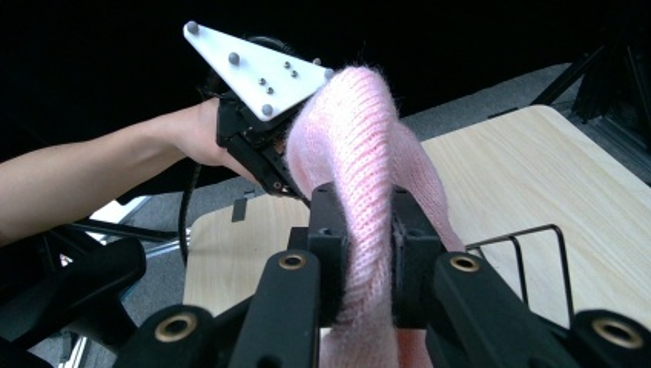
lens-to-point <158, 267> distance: 133 cm
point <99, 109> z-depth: 100 cm
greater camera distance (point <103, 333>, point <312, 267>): point <103, 333>
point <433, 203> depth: 13 cm
